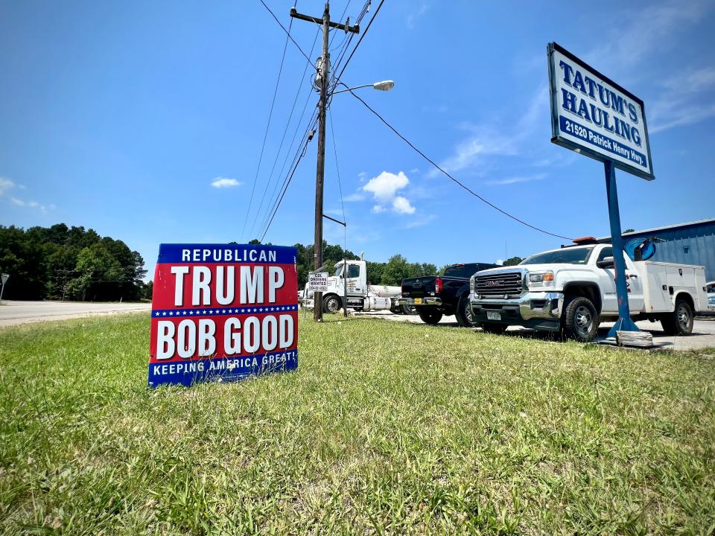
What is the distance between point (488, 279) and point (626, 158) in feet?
13.0

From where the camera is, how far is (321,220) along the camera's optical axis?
12508 mm

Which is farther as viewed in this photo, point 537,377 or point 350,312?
point 350,312

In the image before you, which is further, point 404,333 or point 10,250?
point 10,250

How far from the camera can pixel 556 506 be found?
1.39 meters

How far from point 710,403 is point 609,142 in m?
6.10

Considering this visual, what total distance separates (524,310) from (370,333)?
130 inches

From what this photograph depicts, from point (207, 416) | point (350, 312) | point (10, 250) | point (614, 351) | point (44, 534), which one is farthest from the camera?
point (10, 250)

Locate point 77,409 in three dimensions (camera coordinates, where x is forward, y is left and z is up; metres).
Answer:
(2.42, 2.14, -1.09)

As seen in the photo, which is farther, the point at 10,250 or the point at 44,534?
the point at 10,250

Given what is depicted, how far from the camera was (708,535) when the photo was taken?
1.23 metres

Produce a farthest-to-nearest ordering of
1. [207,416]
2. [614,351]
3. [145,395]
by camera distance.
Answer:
[614,351] → [145,395] → [207,416]

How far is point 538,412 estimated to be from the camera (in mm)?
2371

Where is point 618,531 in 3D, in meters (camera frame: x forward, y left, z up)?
(1.26, -1.04, -1.05)

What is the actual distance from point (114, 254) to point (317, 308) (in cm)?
8839

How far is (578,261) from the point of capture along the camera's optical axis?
22.9ft

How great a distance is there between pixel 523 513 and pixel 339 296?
15921mm

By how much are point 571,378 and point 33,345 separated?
8431mm

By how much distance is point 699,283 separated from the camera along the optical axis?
8141mm

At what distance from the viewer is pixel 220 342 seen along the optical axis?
3.49 meters

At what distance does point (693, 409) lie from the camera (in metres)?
2.45

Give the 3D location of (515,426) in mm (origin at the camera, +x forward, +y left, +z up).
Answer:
(2137, -1070, -1075)

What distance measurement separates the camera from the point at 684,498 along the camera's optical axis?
1406mm
